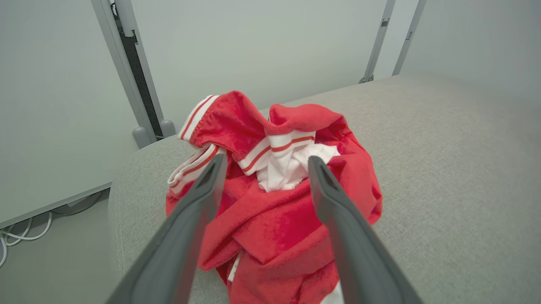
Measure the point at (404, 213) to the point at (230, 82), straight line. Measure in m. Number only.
0.604
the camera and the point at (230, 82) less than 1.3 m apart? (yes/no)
yes
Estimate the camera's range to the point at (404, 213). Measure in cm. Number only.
25.3
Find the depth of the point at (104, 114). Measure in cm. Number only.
53.4
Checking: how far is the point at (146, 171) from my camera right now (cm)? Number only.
34.6
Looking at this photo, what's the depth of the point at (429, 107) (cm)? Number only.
47.6
